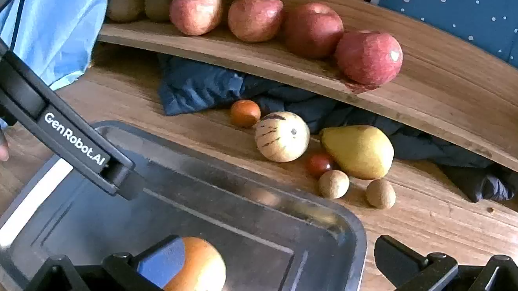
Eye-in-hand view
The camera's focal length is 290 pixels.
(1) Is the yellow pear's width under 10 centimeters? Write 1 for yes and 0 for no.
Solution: 1
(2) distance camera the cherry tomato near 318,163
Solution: approx. 27.6 centimeters
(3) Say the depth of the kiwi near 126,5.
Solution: approx. 32.9 centimeters
